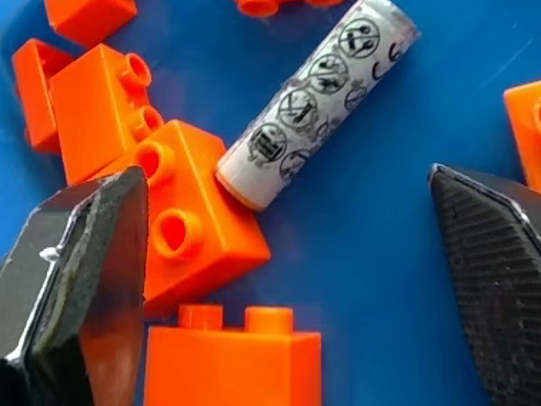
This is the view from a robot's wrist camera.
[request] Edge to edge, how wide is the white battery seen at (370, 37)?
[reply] 0.013 metres
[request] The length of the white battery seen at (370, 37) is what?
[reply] 0.047 metres
